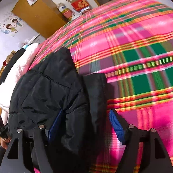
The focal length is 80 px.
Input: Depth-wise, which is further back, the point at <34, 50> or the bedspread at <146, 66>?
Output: The point at <34, 50>, it's more distant.
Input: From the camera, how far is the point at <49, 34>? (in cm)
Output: About 180.5 centimetres from the camera.
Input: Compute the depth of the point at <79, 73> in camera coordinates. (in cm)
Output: About 23.2 centimetres.
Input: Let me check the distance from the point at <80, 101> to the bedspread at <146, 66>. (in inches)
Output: I'd say 5.8 inches.
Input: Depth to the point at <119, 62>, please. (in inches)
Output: Close to 6.8 inches.
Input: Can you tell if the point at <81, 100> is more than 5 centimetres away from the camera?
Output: yes
